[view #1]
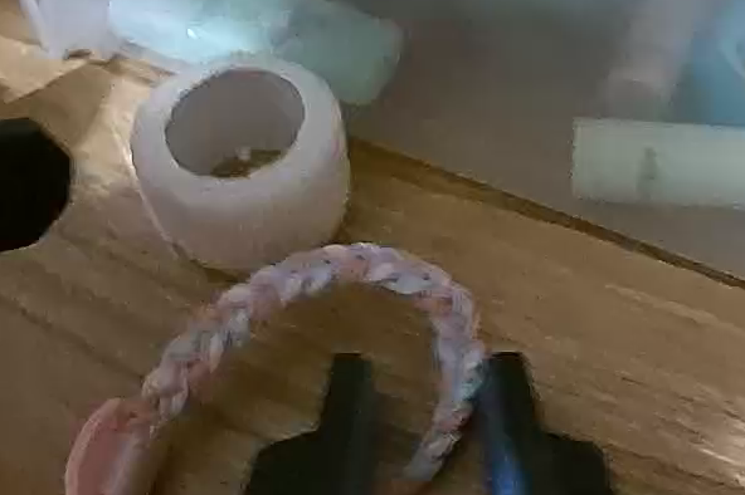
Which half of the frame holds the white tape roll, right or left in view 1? Left
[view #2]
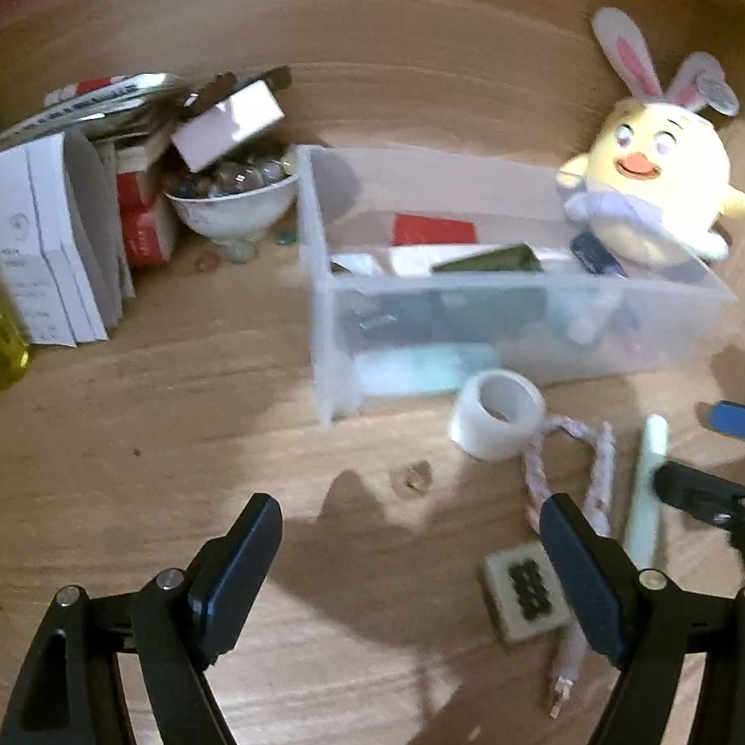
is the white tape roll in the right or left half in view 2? Right
